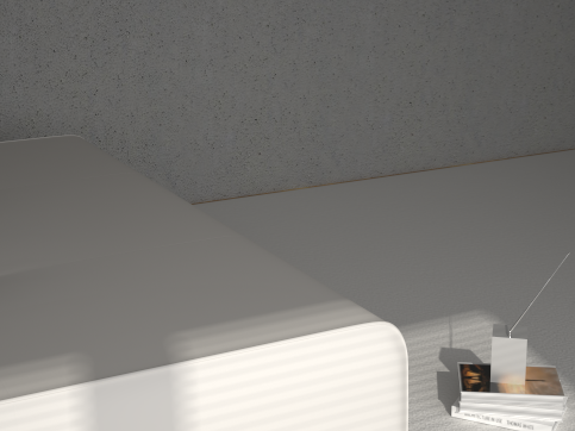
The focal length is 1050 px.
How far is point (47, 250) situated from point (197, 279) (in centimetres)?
45

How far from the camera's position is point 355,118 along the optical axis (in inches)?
206

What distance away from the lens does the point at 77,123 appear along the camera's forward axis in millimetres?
4556

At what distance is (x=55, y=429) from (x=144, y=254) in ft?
2.54

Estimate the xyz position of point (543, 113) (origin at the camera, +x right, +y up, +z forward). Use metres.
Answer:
(1.40, 0.56, 5.78)

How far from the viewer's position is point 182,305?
2208mm

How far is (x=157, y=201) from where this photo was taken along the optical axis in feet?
9.83

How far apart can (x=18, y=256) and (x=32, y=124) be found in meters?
2.04

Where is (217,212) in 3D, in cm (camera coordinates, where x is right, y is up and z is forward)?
(-32, 1, 476)

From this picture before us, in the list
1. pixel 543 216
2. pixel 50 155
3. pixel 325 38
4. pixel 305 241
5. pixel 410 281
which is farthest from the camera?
pixel 325 38

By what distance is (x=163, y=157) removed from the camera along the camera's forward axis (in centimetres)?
479

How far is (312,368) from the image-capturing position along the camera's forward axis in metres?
2.04

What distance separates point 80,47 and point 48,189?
1.50 m

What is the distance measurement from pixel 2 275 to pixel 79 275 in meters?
0.18

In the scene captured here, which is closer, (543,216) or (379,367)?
(379,367)

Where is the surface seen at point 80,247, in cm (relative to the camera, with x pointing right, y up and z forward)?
(-51, -8, 260)

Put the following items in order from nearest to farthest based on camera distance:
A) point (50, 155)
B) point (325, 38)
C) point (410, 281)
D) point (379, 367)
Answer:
point (379, 367), point (50, 155), point (410, 281), point (325, 38)

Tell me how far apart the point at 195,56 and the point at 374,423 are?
2903mm

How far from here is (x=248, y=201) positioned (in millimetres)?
4930

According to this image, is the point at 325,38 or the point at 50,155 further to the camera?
the point at 325,38

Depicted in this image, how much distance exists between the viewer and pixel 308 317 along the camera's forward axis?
214 centimetres

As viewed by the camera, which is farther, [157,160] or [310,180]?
[310,180]

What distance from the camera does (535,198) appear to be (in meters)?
4.94
